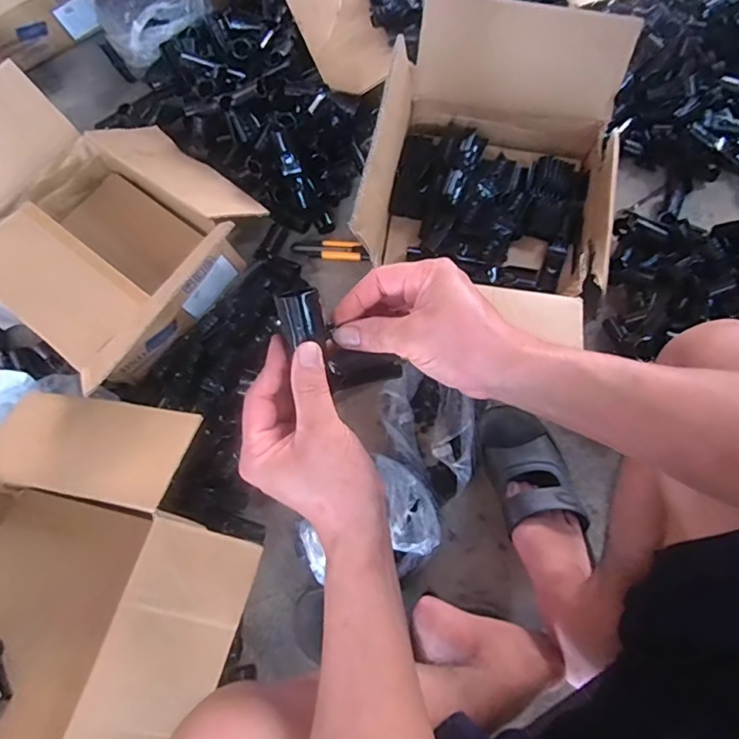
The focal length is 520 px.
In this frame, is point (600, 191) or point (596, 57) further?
point (600, 191)

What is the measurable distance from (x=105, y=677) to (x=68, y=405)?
0.352 meters

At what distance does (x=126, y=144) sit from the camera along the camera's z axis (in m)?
0.876

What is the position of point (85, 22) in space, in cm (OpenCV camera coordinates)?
(-59.1, -72.7, 108.1)

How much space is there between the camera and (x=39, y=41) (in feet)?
3.502

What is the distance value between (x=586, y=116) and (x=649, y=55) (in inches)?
10.61

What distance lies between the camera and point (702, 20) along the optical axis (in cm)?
88.6

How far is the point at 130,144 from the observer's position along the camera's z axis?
0.882 meters

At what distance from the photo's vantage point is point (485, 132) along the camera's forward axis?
2.723 ft

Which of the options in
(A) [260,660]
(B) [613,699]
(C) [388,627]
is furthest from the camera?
(A) [260,660]

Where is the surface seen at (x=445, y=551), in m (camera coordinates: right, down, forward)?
(0.110, 0.260, 0.766)

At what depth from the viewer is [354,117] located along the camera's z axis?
0.878 meters

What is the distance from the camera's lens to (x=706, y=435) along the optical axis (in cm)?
32.2

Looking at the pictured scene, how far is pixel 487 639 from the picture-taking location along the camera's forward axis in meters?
0.636

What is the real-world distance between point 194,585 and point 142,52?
0.929 metres

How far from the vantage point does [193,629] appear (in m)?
0.635

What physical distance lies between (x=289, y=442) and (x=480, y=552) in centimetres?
50.9

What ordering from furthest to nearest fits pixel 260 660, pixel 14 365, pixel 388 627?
pixel 14 365, pixel 260 660, pixel 388 627

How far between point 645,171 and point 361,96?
52.0cm

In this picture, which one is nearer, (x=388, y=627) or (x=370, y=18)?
(x=388, y=627)

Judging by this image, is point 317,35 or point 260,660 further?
point 317,35

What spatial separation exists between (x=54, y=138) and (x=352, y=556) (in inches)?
33.90

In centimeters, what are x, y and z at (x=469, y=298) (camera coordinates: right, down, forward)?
(6.8, -4.9, 35.0)
